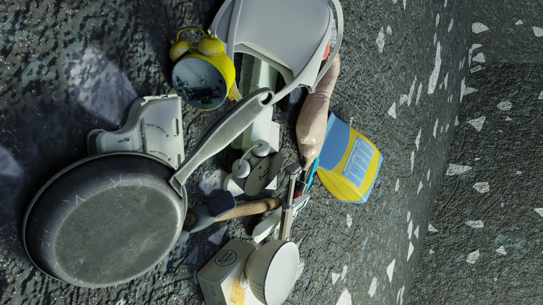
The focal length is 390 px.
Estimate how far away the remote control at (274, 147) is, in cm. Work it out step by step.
Opposite edges: (275, 122), (271, 189)
Real span across the view ≈ 13.4 cm
Apparent span = √((275 - 271)² + (189 - 122)²) = 67 px
Distance from the camera = focal length × real span / apparent span = 390 × 13.4 / 67 = 78.0 cm
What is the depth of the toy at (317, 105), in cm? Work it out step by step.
Opposite edges: (333, 60), (308, 168)
Real span across the view ≈ 26.0 cm
Apparent span = √((333 - 308)² + (168 - 60)²) = 111 px
Distance from the camera = focal length × real span / apparent span = 390 × 26.0 / 111 = 91.4 cm
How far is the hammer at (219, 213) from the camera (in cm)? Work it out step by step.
Opposite edges: (178, 238), (281, 199)
Real span across the view ≈ 19.5 cm
Apparent span = √((281 - 178)² + (238 - 199)²) = 110 px
Distance from the camera = focal length × real span / apparent span = 390 × 19.5 / 110 = 69.1 cm
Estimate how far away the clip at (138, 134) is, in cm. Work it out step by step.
Opposite edges: (86, 136), (183, 136)
Real span across the view ≈ 12.6 cm
Apparent span = 183 - 86 = 97 px
Distance from the camera = focal length × real span / apparent span = 390 × 12.6 / 97 = 50.7 cm
